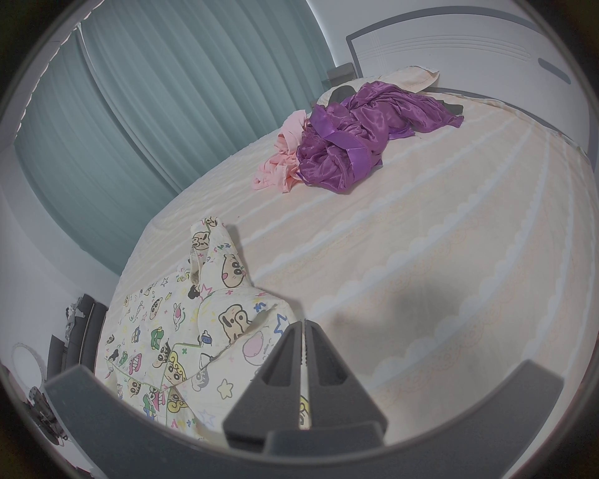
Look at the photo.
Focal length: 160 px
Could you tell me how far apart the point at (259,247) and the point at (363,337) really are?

About 18.0 cm.

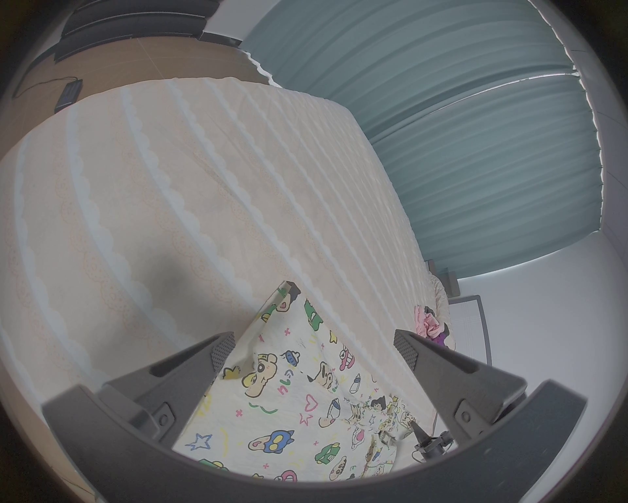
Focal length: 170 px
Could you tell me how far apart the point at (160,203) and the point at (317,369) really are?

About 26.9 cm.

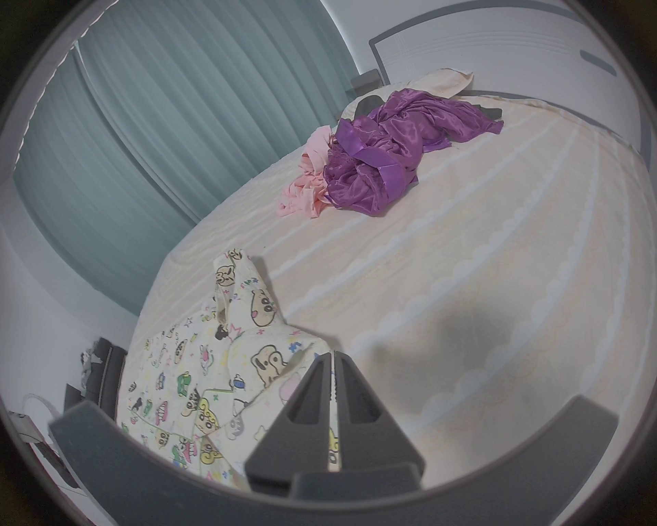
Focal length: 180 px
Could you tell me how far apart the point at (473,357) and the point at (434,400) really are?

About 4.3 cm.

